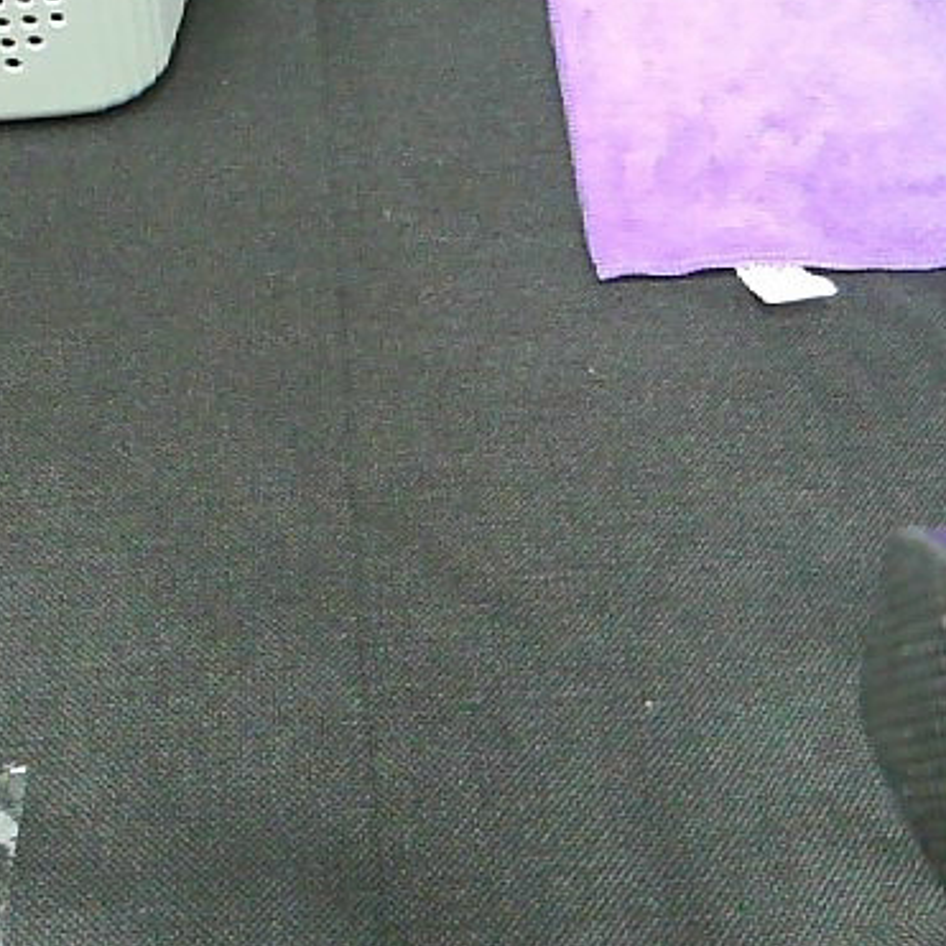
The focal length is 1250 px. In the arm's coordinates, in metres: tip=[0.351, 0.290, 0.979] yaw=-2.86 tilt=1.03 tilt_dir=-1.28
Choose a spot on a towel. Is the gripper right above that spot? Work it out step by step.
Towel: at (860, 34)
Going straight down, the gripper lands: below the image
Gap right in the image: about 0.181 m
Gap up in the image: about 0.312 m
Image right, in the arm's axes = (cos(yaw), sin(yaw)) = (cos(-2.86), sin(-2.86)) = (-0.961, -0.278)
Image up, in the arm's axes = (-sin(yaw), cos(yaw)) = (0.278, -0.961)
Move = gap right * image right + gap up * image up = 0.181 * (-0.961, -0.278) + 0.312 * (0.278, -0.961) = (-0.087, -0.350) m
Target = tip + move = (0.351, 0.290) + (-0.087, -0.350) = (0.264, -0.060) m
Length of the move = sqrt((-0.087)^2 + (-0.350)^2) = 0.361 m
Lined up (within 0.02 m)? 0.361 >= 0.02, so no
